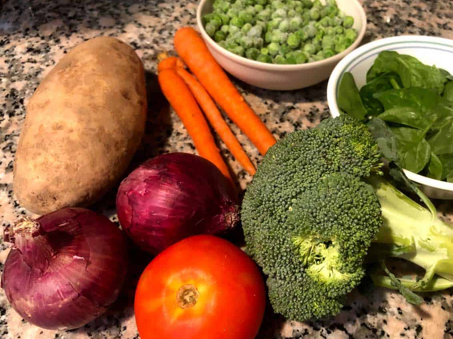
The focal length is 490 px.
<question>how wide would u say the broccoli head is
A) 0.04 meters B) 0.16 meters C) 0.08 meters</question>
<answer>C</answer>
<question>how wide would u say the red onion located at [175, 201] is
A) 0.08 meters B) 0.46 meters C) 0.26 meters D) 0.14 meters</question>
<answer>A</answer>
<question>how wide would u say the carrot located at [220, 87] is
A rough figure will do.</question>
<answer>0.02 meters</answer>
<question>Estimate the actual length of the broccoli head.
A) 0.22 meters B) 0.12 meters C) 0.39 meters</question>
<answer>B</answer>
